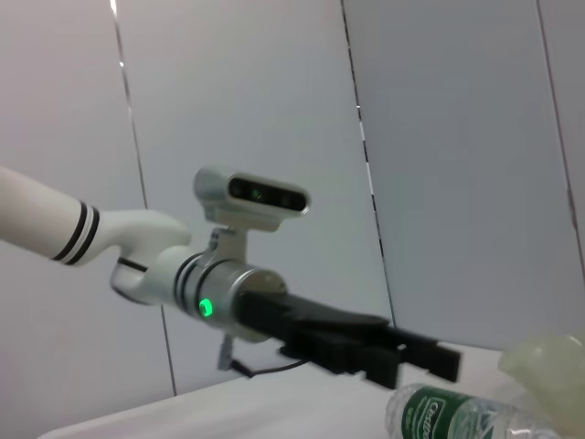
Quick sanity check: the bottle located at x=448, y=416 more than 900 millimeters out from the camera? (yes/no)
no
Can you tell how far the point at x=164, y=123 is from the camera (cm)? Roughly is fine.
around 88 centimeters
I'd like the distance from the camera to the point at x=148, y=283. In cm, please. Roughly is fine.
around 52 centimeters
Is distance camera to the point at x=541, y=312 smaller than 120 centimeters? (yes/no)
yes
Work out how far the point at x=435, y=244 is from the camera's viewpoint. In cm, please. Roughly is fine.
around 88 centimeters
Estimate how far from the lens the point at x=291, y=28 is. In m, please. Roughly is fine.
around 0.98 meters
